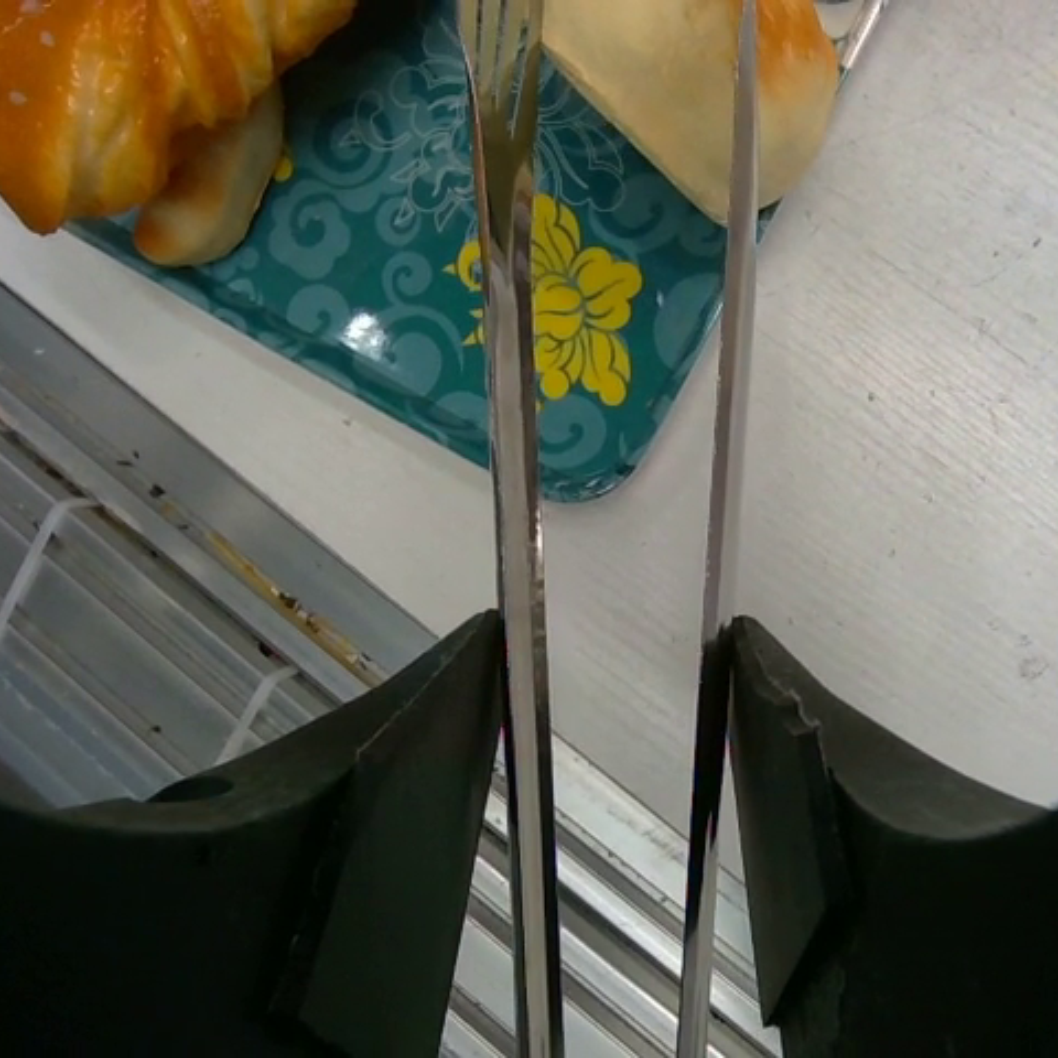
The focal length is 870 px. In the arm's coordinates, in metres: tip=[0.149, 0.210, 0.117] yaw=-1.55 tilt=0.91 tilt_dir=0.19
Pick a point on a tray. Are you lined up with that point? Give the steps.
Tray: at (353, 276)
Going straight down, the gripper lands at: (705, 602)
Gap right in the picture: about -0.110 m
Gap up in the picture: about 0.098 m
Picture right, in the arm's axes = (cos(yaw), sin(yaw)) = (cos(-1.55), sin(-1.55)) = (0.021, -1.000)
Picture up, in the arm's axes = (-sin(yaw), cos(yaw)) = (1.000, 0.021)
Move = gap right * picture right + gap up * picture up = -0.110 * (0.021, -1.000) + 0.098 * (1.000, 0.021) = (0.096, 0.112) m
Goal = tip + move = (0.149, 0.210) + (0.096, 0.112) = (0.245, 0.322) m
Distance to move = sqrt(0.096^2 + 0.112^2) = 0.148 m
Lined up (within 0.02 m)? 0.148 >= 0.02, so no
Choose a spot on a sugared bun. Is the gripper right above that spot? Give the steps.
Sugared bun: at (646, 60)
Going straight down, the gripper lands at: (705, 602)
Gap right in the picture: about -0.004 m
Gap up in the picture: about 0.122 m
Picture right, in the arm's axes = (cos(yaw), sin(yaw)) = (cos(-1.55), sin(-1.55)) = (0.021, -1.000)
Picture up, in the arm's axes = (-sin(yaw), cos(yaw)) = (1.000, 0.021)
Move = gap right * picture right + gap up * picture up = -0.004 * (0.021, -1.000) + 0.122 * (1.000, 0.021) = (0.122, 0.007) m
Goal = tip + move = (0.149, 0.210) + (0.122, 0.007) = (0.271, 0.217) m
Distance to move = sqrt(0.122^2 + 0.007^2) = 0.122 m
Lined up (within 0.02 m)? 0.122 >= 0.02, so no
